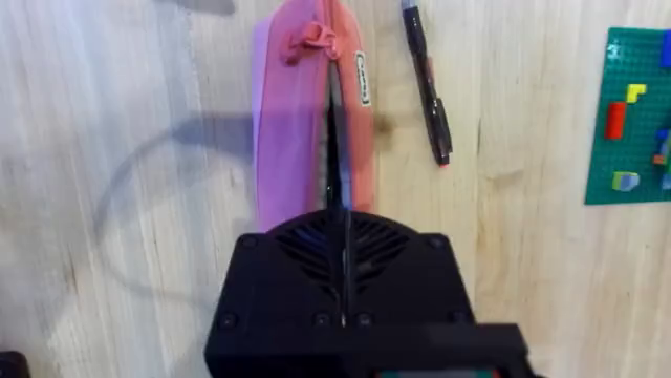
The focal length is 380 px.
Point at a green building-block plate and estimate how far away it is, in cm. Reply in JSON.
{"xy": [632, 67], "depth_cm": 34.5}
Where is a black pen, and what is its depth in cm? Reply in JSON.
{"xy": [432, 103], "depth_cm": 31.3}
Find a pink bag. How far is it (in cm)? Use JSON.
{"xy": [306, 40], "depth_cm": 20.1}
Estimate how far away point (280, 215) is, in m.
0.23
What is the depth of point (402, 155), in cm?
32.4
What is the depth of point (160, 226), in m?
0.30
